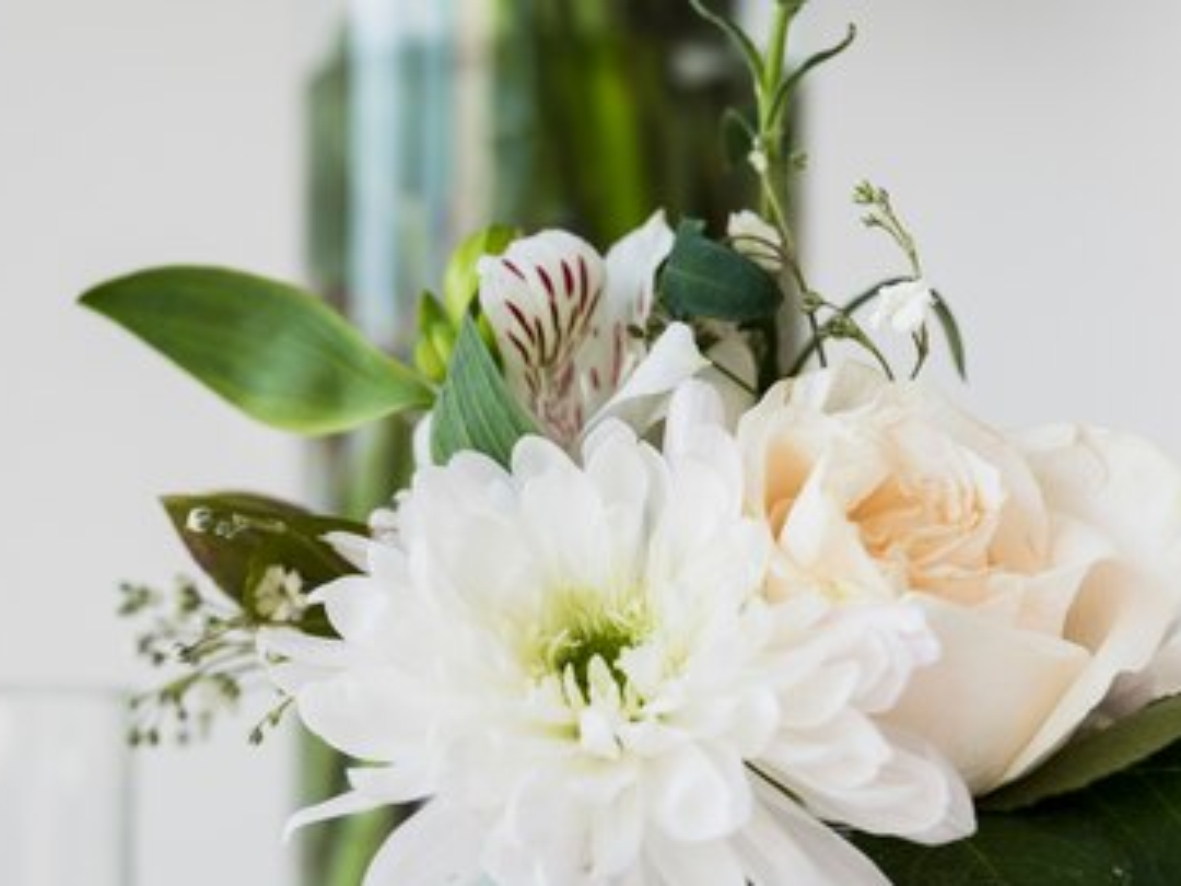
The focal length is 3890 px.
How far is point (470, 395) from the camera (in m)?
0.623
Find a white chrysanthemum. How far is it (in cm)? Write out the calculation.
Position in the image: (621, 707)
Endpoints: (339, 582), (949, 838)
Apparent size = sqrt((949 - 339)**2 + (838 - 582)**2) = 662 px
Actual size ~ 10.0 cm
Depth = focal length * actual size / apparent size = 3890 * 10.0 / 662 = 58.8 cm
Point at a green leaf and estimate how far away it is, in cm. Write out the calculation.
Position in the image: (260, 346)
Endpoints: (93, 287), (418, 408)
Apparent size = sqrt((418 - 93)**2 + (408 - 287)**2) = 347 px
Actual size ~ 6.0 cm
Depth = focal length * actual size / apparent size = 3890 * 6.0 / 347 = 67.3 cm
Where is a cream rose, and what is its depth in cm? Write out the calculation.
Position in the image: (979, 552)
Endpoints: (749, 415), (1156, 654)
Apparent size = sqrt((1156 - 749)**2 + (654 - 415)**2) = 472 px
Actual size ~ 7.3 cm
Depth = focal length * actual size / apparent size = 3890 * 7.3 / 472 = 60.2 cm
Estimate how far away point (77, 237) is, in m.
1.138
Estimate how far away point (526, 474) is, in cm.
60.6
